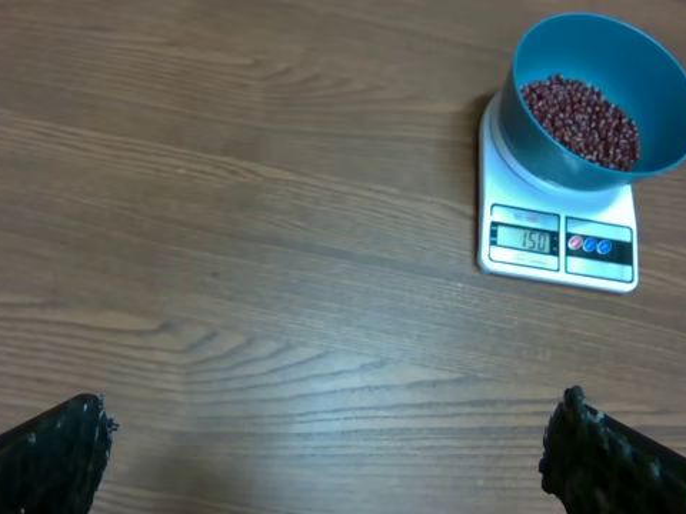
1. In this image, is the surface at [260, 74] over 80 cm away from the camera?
no
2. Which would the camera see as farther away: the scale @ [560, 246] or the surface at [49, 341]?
scale @ [560, 246]
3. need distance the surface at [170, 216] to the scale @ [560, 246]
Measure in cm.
35.4
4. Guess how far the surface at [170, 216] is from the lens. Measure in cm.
40.5
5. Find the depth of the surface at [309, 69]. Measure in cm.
48.5
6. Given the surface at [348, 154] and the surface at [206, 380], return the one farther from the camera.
surface at [348, 154]
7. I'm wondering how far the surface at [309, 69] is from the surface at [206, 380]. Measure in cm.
32.6
